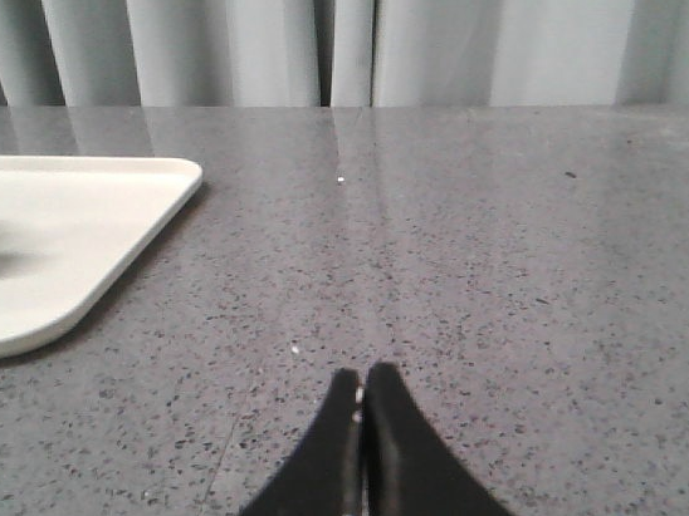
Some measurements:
Query: How far is the surface at (x=523, y=147) from me, looking through this camera in cm?
Result: 48.8 cm
Query: Given the surface at (x=67, y=167) and the surface at (x=323, y=320), return the one farther from the camera.
Result: The surface at (x=67, y=167)
Query: distance camera the surface at (x=287, y=418)
Give it in cm.
Result: 22.9 cm
Query: Could you tell me how far apart the surface at (x=523, y=147) and the surface at (x=107, y=103) really are in cm?
Result: 45.2 cm
Query: Would you say the surface at (x=107, y=103) sits under 40 cm away from the camera?
Result: No
Query: Quick check: how far is the surface at (x=287, y=418) from the surface at (x=67, y=167) in cm?
Result: 31.6 cm
Query: Quick one: depth of the surface at (x=460, y=180) in cm?
Result: 43.1 cm
Query: what depth is the surface at (x=239, y=313) at
Give it in cm.
Result: 29.2 cm
